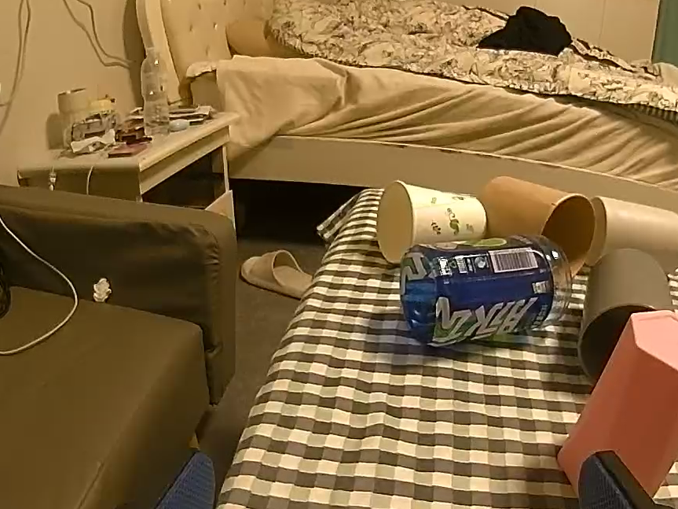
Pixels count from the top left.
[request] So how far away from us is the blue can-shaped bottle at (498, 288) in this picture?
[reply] 0.305 m
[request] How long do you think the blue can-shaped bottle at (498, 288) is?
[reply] 0.119 m
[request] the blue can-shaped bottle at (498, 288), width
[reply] 0.067 m
